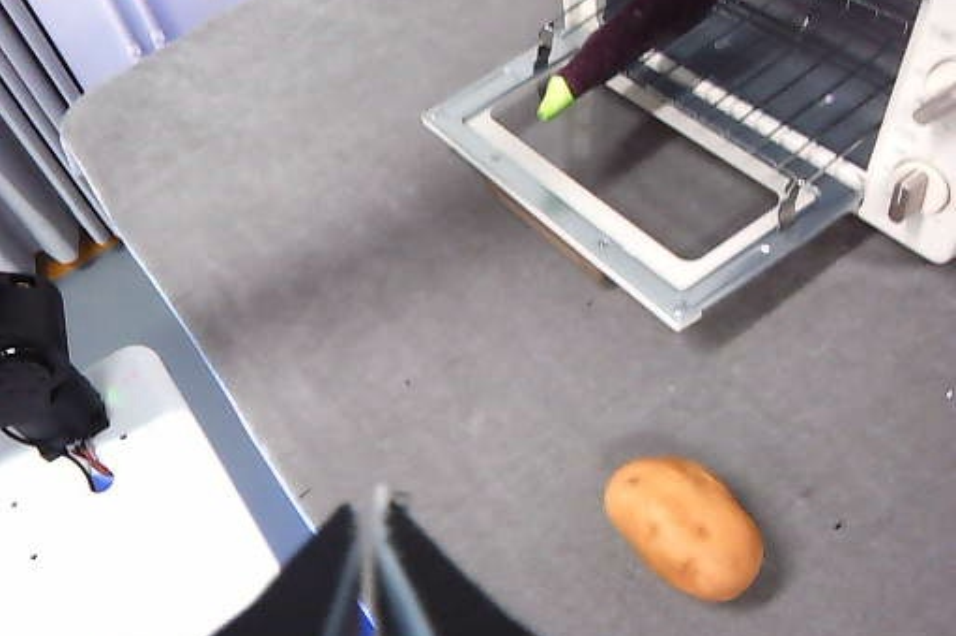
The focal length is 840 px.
the brown potato at x=666, y=504_width = 0.061 metres
closer to viewer the green cap at x=558, y=96 vs the brown potato at x=666, y=504 = the brown potato
